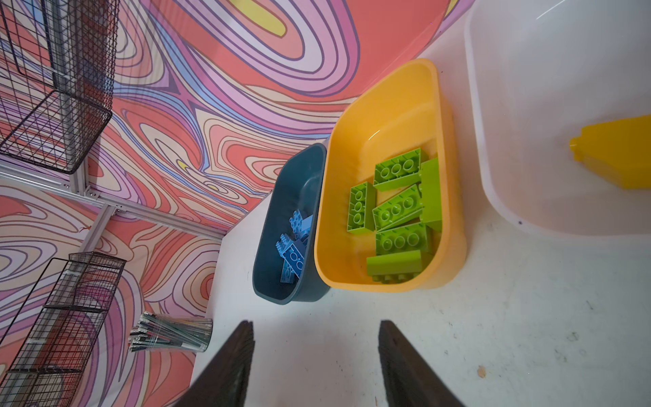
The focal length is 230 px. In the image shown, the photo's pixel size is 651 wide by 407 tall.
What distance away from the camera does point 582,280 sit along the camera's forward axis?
15.4 centimetres

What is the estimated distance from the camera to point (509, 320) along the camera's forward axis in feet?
0.576

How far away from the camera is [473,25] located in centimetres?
21.6

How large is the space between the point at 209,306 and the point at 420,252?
2.469 ft

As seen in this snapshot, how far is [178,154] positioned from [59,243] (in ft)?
1.458

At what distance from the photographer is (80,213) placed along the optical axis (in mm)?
716

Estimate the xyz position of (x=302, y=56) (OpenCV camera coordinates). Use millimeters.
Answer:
(-17, -242, 403)

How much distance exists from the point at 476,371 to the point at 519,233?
0.362ft

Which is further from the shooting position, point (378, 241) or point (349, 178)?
point (349, 178)

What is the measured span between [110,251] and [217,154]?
487 millimetres

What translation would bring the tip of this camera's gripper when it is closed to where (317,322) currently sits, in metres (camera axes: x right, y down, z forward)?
(0.009, 0.116, 0.244)

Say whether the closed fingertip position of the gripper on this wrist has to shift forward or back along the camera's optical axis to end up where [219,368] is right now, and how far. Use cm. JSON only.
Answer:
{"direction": "back", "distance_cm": 2.7}

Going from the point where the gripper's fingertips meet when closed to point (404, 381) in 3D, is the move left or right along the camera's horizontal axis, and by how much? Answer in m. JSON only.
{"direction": "right", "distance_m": 0.030}

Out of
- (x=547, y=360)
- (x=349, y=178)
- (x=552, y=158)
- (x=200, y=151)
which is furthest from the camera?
(x=200, y=151)

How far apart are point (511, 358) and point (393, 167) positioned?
0.644 ft

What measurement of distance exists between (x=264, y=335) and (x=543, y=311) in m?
0.412

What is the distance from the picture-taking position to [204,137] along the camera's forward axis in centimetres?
56.2

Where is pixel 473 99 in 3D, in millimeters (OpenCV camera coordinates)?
(132, -79, 186)

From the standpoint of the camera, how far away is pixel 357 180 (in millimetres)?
358

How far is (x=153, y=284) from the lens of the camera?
76.3cm

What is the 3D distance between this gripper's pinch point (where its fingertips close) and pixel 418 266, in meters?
0.154

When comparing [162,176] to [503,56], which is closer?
[503,56]

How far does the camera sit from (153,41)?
1.304 ft

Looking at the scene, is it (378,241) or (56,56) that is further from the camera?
(56,56)

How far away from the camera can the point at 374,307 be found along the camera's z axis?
0.891 ft

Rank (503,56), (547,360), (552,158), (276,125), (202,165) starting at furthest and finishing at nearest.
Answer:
(202,165)
(276,125)
(503,56)
(552,158)
(547,360)

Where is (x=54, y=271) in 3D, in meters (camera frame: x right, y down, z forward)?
(-0.718, 0.179, 0.633)
